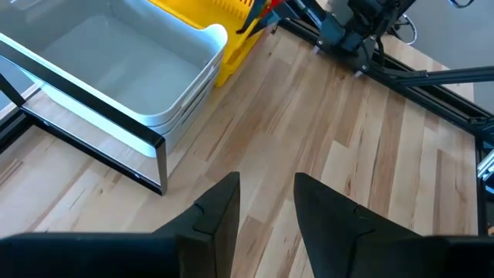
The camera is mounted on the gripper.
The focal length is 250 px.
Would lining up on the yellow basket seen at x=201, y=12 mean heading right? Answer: no
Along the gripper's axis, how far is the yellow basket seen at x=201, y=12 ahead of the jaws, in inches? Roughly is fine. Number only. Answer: 15
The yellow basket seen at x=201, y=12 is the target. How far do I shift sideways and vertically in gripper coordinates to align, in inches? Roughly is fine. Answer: 4 left and 5 up
